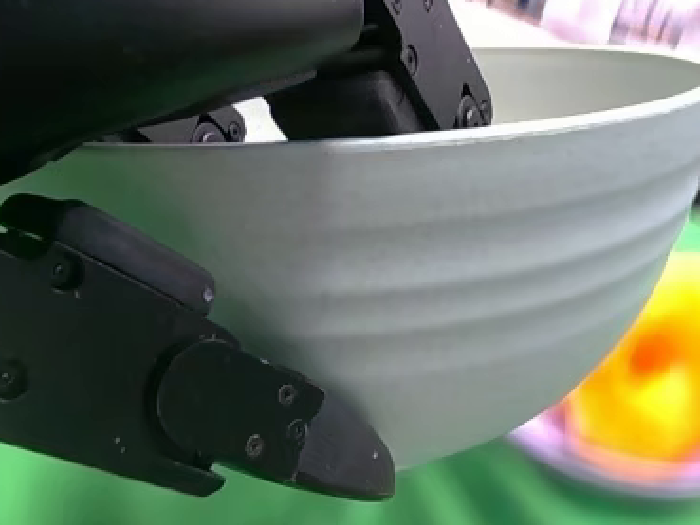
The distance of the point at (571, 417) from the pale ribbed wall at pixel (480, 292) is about 25 centimetres.
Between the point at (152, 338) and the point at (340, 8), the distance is 5 centimetres.
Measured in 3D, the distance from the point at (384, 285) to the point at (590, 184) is 4 centimetres.
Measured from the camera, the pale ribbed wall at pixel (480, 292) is 13 centimetres away.
